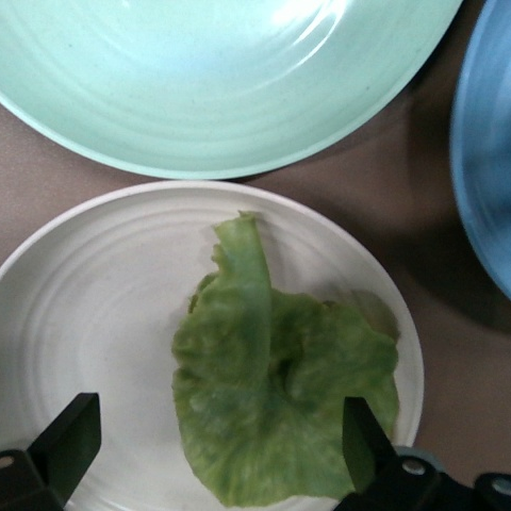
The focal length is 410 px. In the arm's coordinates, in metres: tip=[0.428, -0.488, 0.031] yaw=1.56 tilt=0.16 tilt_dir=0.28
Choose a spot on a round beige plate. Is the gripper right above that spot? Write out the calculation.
Round beige plate: at (76, 299)
Going straight down, the gripper lands at: (222, 387)
Offset right in the image ≈ -0.064 m
Offset up in the image ≈ 0.039 m
Image right, in the arm's axes = (cos(yaw), sin(yaw)) = (cos(1.56), sin(1.56)) = (0.011, 1.000)
Image up, in the arm's axes = (-sin(yaw), cos(yaw)) = (-1.000, 0.011)
Move = offset right × image right + offset up × image up = -0.064 × (0.011, 1.000) + 0.039 × (-1.000, 0.011) = (-0.040, -0.064) m
New position = tip + move = (0.428, -0.488) + (-0.040, -0.064) = (0.388, -0.552) m
Distance to move = √((-0.040)² + (-0.064)²) = 0.075 m
Lined up (within 0.02 m)? 0.075 ≥ 0.02, so no
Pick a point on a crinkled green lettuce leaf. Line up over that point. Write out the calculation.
Crinkled green lettuce leaf: at (277, 384)
Going straight down, the gripper lands at: (222, 387)
Offset right in the image ≈ 0.025 m
Offset up in the image ≈ -0.004 m
Image right, in the arm's axes = (cos(yaw), sin(yaw)) = (cos(1.56), sin(1.56)) = (0.011, 1.000)
Image up, in the arm's axes = (-sin(yaw), cos(yaw)) = (-1.000, 0.011)
Move = offset right × image right + offset up × image up = 0.025 × (0.011, 1.000) + (-0.004) × (-1.000, 0.011) = (0.004, 0.025) m
New position = tip + move = (0.428, -0.488) + (0.004, 0.025) = (0.432, -0.463) m
Distance to move = √(0.004² + 0.025²) = 0.025 m
Already lined up (within 0.02 m)? 0.025 ≥ 0.02, so no
